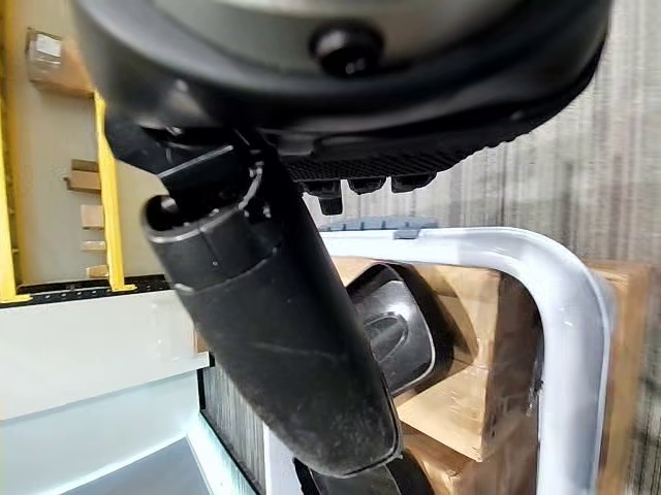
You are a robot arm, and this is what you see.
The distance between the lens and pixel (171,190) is 5.8 cm.
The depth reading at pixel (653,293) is 41.9 cm.
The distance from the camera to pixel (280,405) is 7.0 cm.
